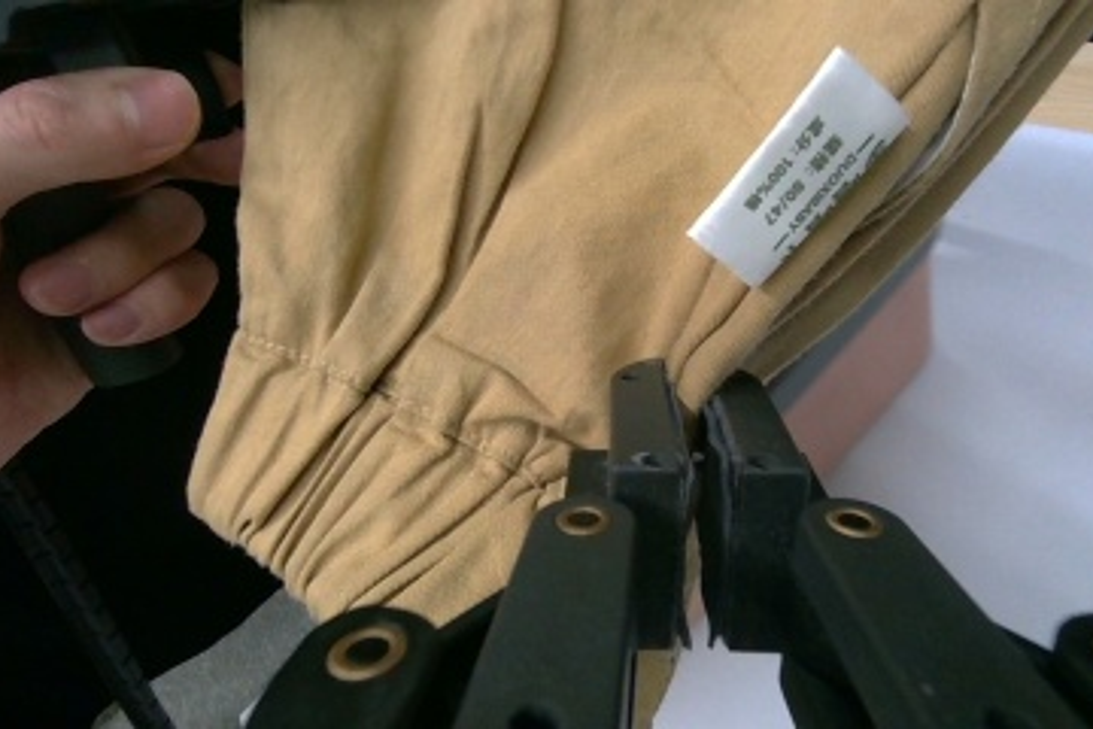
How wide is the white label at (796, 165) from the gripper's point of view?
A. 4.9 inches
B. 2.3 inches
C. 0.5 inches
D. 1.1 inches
C. 0.5 inches
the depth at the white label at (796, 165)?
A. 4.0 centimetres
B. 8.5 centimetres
B. 8.5 centimetres
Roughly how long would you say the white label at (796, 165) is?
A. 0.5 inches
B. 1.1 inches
B. 1.1 inches
